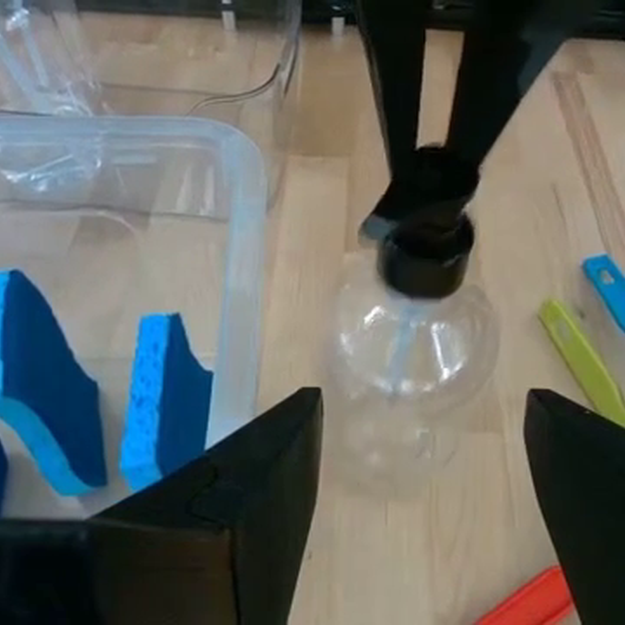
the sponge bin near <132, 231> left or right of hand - Left.
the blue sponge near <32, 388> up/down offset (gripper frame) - Down: 5.0 centimeters.
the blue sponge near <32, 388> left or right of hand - Left.
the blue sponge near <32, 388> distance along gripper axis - 11.0 centimeters.
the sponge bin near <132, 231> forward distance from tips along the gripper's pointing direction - 29.2 centimeters.
